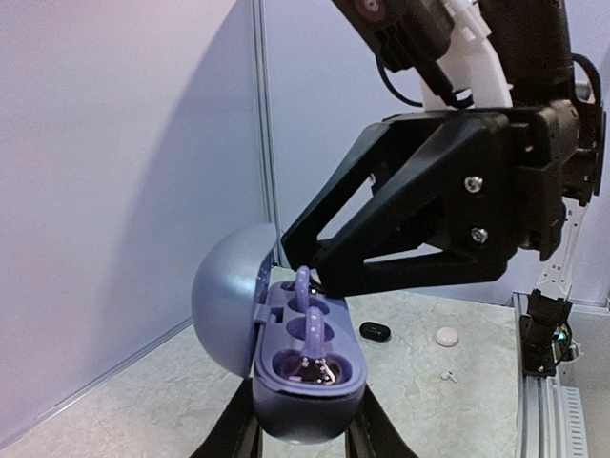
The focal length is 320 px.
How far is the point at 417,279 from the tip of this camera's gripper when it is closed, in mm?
57

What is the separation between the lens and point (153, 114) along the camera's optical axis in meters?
0.614

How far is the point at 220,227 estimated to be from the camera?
0.840 m

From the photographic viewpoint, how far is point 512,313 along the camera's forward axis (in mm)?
642

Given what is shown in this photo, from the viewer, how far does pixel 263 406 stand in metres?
0.065

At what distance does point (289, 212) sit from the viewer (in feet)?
3.302

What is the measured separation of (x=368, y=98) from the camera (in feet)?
2.530

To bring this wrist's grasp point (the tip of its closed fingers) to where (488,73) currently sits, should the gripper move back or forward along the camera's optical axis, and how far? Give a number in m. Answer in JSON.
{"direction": "forward", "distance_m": 0.019}

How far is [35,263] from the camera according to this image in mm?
425

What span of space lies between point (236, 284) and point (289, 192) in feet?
2.970

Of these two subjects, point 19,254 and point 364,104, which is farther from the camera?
point 364,104

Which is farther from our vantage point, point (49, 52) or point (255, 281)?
point (49, 52)

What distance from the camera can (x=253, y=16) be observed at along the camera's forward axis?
2.724ft

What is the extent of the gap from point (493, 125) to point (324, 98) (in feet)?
2.615

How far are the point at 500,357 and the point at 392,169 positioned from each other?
58.3 centimetres

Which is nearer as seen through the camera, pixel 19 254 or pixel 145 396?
pixel 19 254

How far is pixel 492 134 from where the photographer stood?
9.4 centimetres

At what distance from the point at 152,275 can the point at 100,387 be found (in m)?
0.271

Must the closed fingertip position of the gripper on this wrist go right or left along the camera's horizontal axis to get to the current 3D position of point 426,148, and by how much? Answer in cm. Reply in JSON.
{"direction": "right", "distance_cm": 4.5}

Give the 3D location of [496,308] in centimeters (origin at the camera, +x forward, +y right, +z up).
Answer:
(67.1, 46.9, -20.3)

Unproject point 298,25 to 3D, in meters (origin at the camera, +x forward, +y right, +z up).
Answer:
(0.794, -0.009, 0.557)

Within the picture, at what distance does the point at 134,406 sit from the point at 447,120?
0.617 metres

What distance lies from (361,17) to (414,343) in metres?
0.624

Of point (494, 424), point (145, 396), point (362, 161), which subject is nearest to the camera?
point (362, 161)

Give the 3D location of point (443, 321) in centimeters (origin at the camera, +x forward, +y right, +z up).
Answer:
(66.0, 31.8, -21.7)

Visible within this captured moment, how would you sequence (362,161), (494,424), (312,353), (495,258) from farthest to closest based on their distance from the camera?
(494,424) → (362,161) → (495,258) → (312,353)

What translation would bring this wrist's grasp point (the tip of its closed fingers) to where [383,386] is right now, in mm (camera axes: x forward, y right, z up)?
(410, 141, -228)
